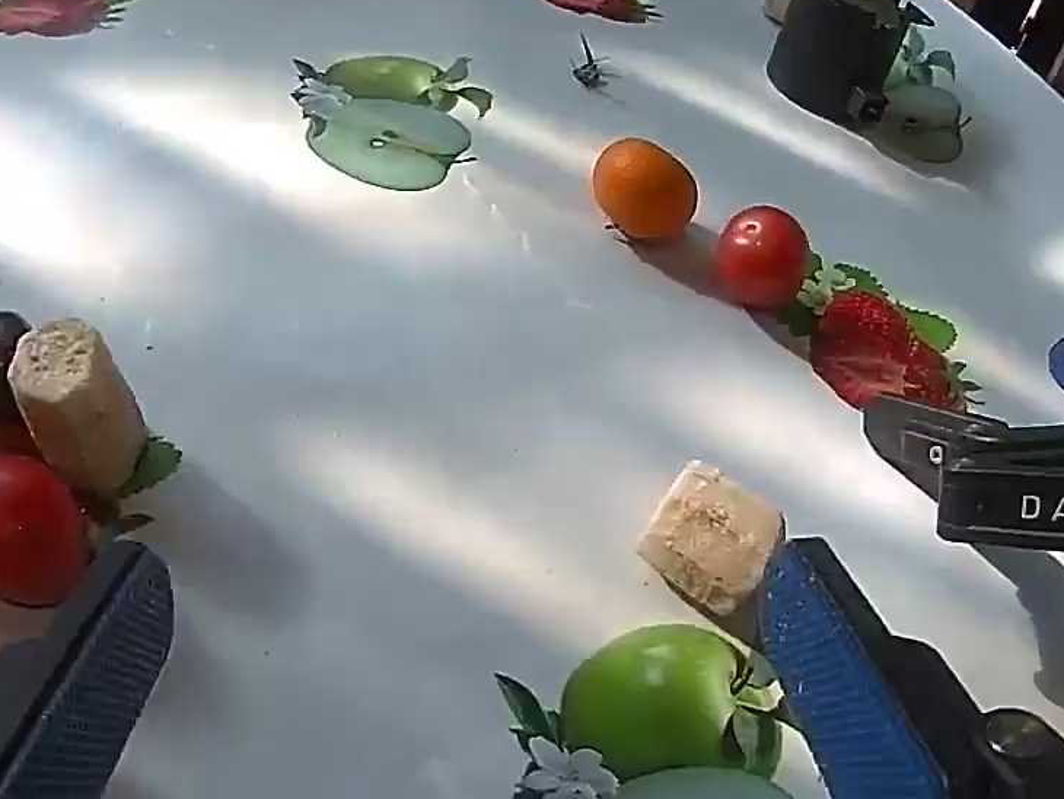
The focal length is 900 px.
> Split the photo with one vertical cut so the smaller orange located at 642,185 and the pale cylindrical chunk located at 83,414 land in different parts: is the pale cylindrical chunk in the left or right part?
left
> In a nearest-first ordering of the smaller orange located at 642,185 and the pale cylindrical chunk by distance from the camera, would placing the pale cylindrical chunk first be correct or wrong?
correct
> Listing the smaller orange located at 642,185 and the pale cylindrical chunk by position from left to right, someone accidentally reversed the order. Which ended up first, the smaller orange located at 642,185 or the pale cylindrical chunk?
the smaller orange
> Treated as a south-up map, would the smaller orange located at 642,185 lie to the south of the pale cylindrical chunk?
yes
